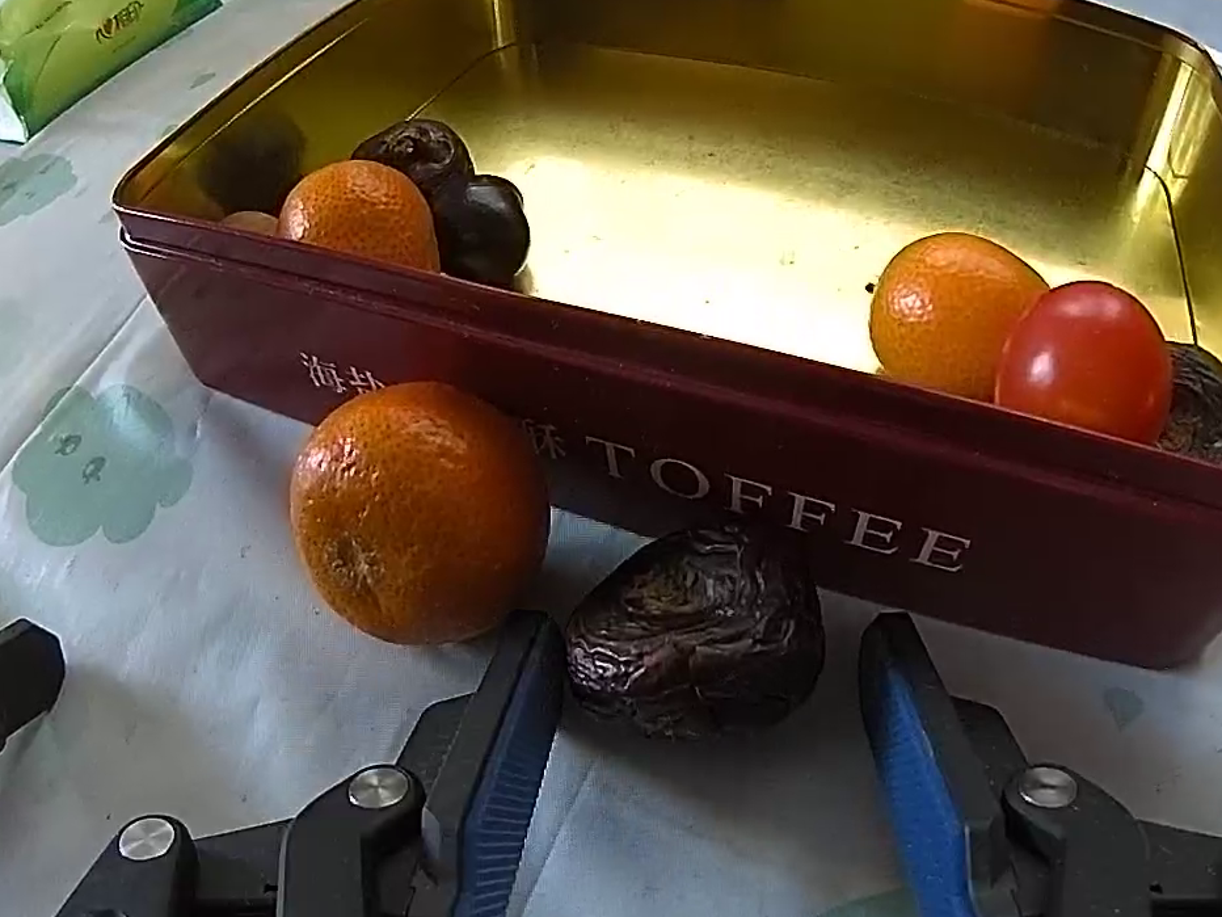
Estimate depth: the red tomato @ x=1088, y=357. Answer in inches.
Approx. 4.3 inches
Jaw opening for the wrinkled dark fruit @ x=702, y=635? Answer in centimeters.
Approx. 3.5 centimeters
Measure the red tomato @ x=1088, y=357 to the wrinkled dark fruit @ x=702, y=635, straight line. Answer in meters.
Approx. 0.068 meters
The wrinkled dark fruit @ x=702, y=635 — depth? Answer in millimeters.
Approx. 101 millimeters
